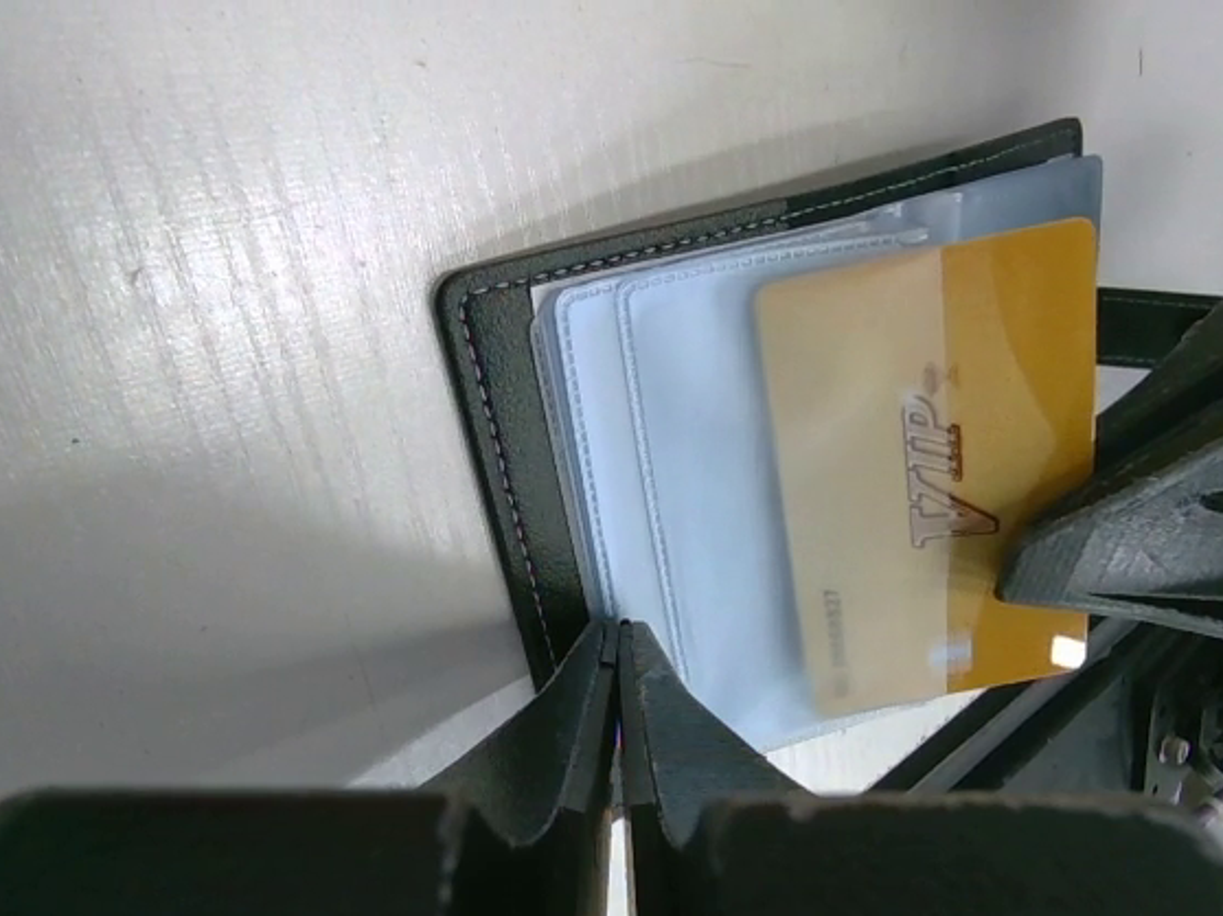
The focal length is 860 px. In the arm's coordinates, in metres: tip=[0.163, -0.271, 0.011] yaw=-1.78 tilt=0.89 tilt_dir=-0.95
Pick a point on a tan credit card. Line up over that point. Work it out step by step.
Tan credit card: at (928, 373)
Going straight down, the gripper lands at: (606, 635)
Offset right in the picture ≈ 0.046 m
Offset up in the picture ≈ 0.044 m
Picture right, in the arm's axes = (cos(yaw), sin(yaw)) = (cos(-1.78), sin(-1.78)) = (-0.208, -0.978)
Picture up, in the arm's axes = (-sin(yaw), cos(yaw)) = (0.978, -0.208)
Move = offset right × picture right + offset up × picture up = 0.046 × (-0.208, -0.978) + 0.044 × (0.978, -0.208) = (0.033, -0.054) m
Goal = tip + move = (0.163, -0.271) + (0.033, -0.054) = (0.196, -0.325) m
Distance to move = √(0.033² + (-0.054)²) = 0.063 m
Lined up already (within 0.02 m)? 0.063 ≥ 0.02, so no
